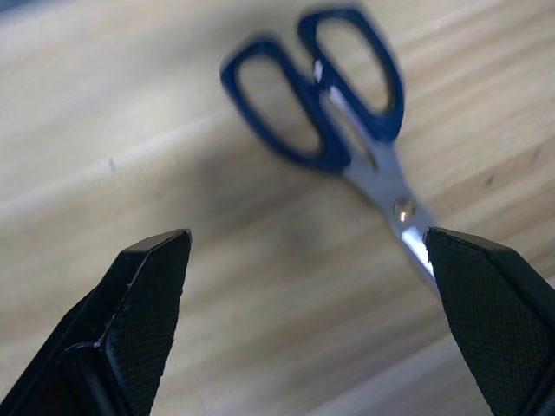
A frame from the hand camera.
<question>Between the surface at (539, 191) and the surface at (479, 249), which is nearer the lens?</question>
<answer>surface at (479, 249)</answer>
<question>Between the surface at (369, 91) and the surface at (416, 349), which is nearer the lens?</question>
<answer>surface at (416, 349)</answer>
<question>What's the z-distance of the surface at (28, 285) from the camera? Report lengths in inches. Leave out the unit.</question>
<answer>6.1</answer>
<question>How far back from the lens is the surface at (525, 84)? Report lengths in inches. Leave out the unit.</question>
<answer>7.0</answer>
<question>Tell me the distance from the viewpoint to the surface at (495, 211). Report lengths in inches. Leave out the unit.</question>
<answer>6.4</answer>
<question>Kindly provide the distance between the surface at (539, 191) and the surface at (495, 211). Report lengths in inches. Leave out the unit.</question>
<answer>1.0</answer>
